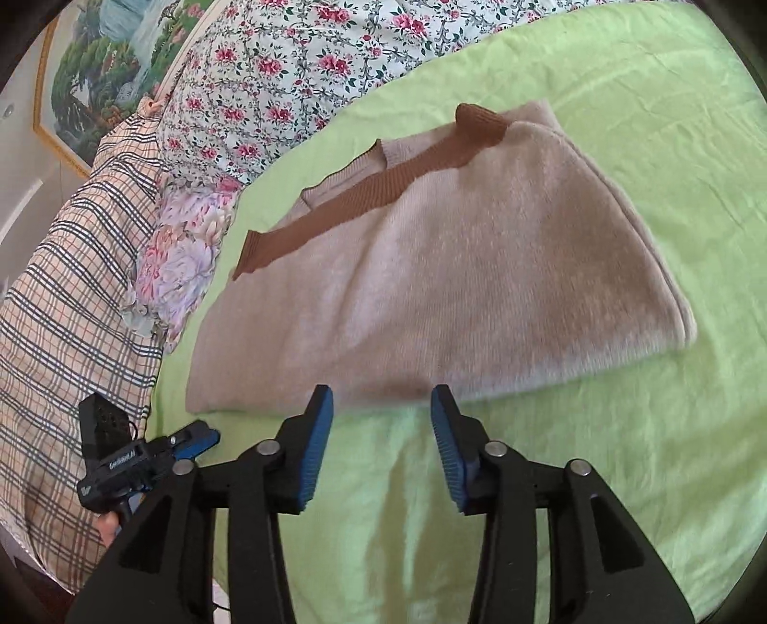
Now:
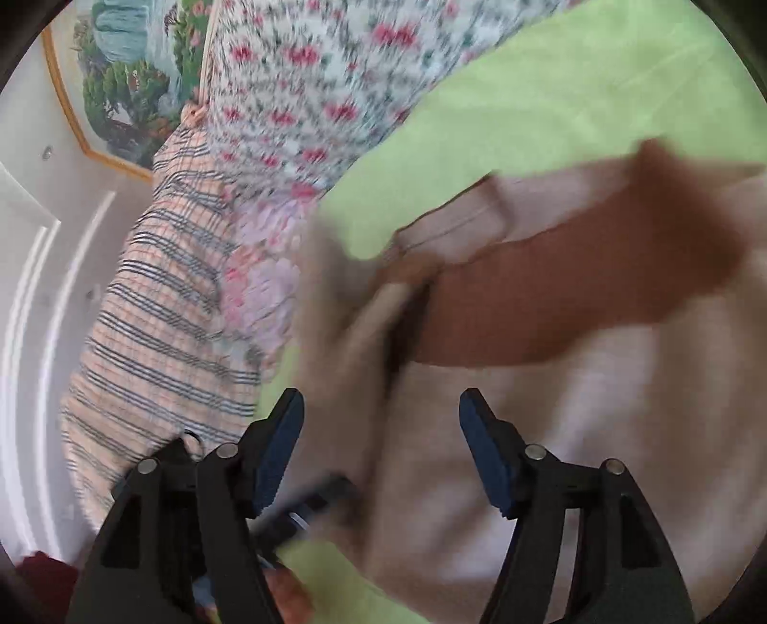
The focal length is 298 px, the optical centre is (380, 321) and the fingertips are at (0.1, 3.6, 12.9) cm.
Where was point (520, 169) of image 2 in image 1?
[395, 137]
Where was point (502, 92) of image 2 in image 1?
[394, 104]
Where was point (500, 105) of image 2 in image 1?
[391, 111]
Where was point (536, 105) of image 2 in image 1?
[412, 108]
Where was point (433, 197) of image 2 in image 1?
[336, 166]
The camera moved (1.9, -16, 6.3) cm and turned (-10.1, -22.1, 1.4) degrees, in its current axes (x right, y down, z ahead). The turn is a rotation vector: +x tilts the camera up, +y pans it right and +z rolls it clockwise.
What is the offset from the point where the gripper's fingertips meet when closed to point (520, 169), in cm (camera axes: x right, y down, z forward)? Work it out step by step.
Match in image 1: (395, 137)
Lens distortion: too large to triangulate
Depth ≈ 17.8 cm
Right of the camera ≈ 10.2 cm
Down from the camera ≈ -11.0 cm
From the fingertips = (right, down, depth) - fingertips = (10.2, -11.0, 17.8) - (0.1, 3.6, 12.9) = (10.1, -14.6, 4.9) cm
Would closing now pinch that exact spot? no
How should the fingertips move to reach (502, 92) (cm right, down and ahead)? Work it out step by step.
Match in image 1: (394, 104)
Lens distortion: too large to triangulate
Depth ≈ 18.6 cm
Right of the camera ≈ 10.7 cm
Down from the camera ≈ -20.0 cm
From the fingertips = (right, down, depth) - fingertips = (10.7, -20.0, 18.6) - (0.1, 3.6, 12.9) = (10.6, -23.6, 5.7) cm
Would closing now pinch that exact spot? no
